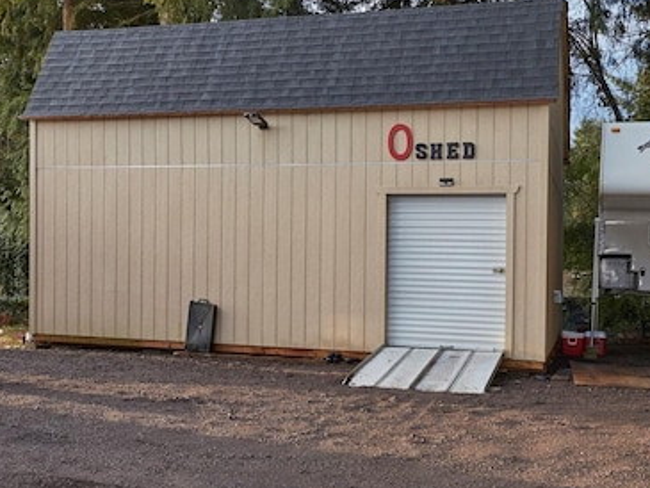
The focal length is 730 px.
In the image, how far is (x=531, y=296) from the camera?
27.2 feet

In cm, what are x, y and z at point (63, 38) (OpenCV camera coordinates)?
(-381, -301, 1124)

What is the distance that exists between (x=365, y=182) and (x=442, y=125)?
3.82ft

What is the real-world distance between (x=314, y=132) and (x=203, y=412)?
14.1 ft

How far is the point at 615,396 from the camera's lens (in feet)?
22.8

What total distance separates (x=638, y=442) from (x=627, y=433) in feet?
0.91

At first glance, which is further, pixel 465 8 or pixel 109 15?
pixel 109 15

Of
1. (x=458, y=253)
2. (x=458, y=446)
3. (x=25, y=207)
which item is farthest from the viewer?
(x=25, y=207)

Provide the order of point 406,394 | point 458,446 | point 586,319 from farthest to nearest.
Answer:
point 586,319
point 406,394
point 458,446

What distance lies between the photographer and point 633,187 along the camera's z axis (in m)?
8.41

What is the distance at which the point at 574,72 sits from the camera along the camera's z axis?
16464mm

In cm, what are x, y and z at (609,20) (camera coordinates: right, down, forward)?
(610, -478, 1533)

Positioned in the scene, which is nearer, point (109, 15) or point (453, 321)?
point (453, 321)

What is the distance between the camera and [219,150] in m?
9.71

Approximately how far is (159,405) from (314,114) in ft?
14.4

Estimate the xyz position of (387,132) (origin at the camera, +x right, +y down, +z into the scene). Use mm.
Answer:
(771, -1356, 8947)

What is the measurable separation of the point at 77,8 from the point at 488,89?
390 inches

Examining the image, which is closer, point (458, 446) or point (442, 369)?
point (458, 446)

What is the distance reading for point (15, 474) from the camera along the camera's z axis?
4.36m

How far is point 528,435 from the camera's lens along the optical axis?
532 cm

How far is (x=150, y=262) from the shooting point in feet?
32.9

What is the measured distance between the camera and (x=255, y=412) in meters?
6.15

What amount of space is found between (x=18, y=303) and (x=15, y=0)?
5945 mm
